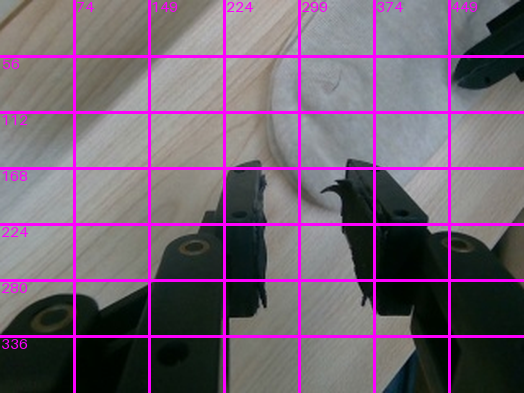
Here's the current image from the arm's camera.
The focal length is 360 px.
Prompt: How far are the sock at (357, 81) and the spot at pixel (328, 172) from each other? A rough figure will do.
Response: 0.04 meters

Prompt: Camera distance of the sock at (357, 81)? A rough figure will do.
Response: 0.15 meters

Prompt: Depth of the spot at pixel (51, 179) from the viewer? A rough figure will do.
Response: 0.13 meters

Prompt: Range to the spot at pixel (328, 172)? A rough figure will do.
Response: 0.15 meters

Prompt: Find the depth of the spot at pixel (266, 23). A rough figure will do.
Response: 0.15 meters

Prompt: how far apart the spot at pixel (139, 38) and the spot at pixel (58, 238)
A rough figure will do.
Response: 0.08 meters

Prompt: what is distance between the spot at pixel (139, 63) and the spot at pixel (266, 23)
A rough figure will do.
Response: 0.05 meters

